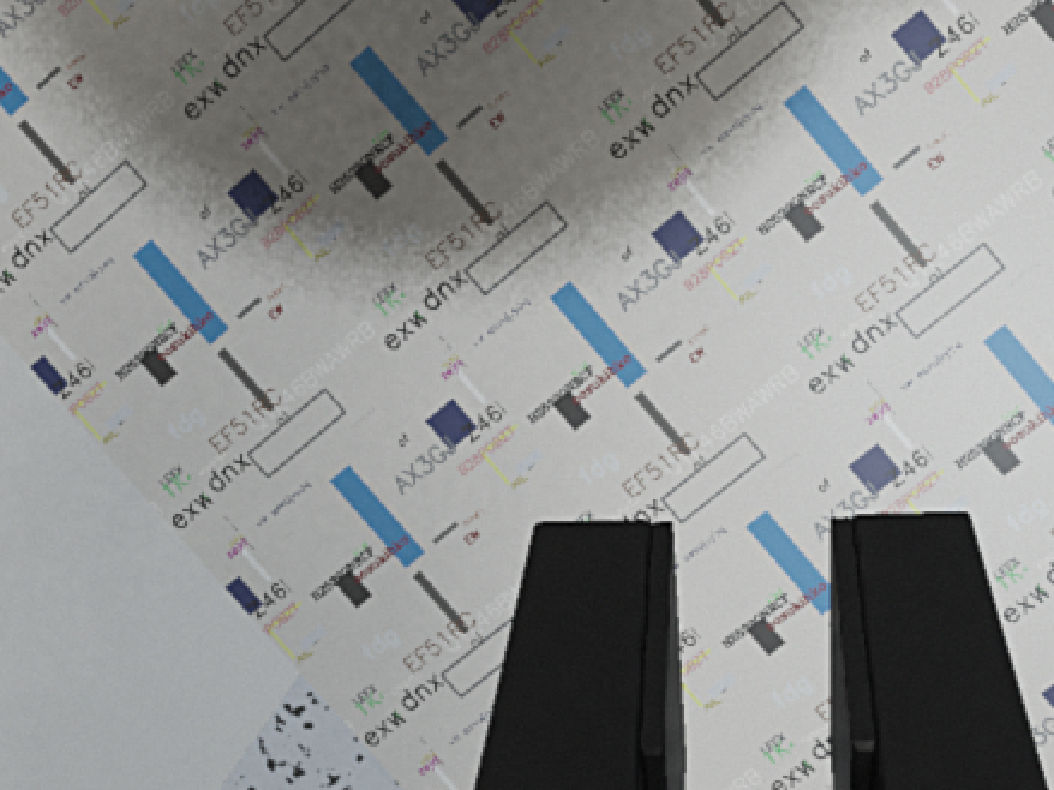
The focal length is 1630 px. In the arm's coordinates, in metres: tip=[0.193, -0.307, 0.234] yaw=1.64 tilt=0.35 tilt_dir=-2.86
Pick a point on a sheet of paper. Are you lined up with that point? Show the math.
Sheet of paper: pixel (678, 147)
Spot straight below the gripper: (822, 227)
Error right in the image ≈ -0.023 m
Error up in the image ≈ 0.015 m
Image right, in the arm's axes = (cos(yaw), sin(yaw)) = (cos(1.64), sin(1.64)) = (-0.069, 0.998)
Image up, in the arm's axes = (-sin(yaw), cos(yaw)) = (-0.998, -0.069)
Move = error right × image right + error up × image up = -0.023 × (-0.069, 0.998) + 0.015 × (-0.998, -0.069) = (-0.013, -0.024) m
New position = tip + move = (0.193, -0.307) + (-0.013, -0.024) = (0.180, -0.331) m
Distance to move = √((-0.013)² + (-0.024)²) = 0.027 m
Lined up (within 0.02 m)? 0.027 ≥ 0.02, so no
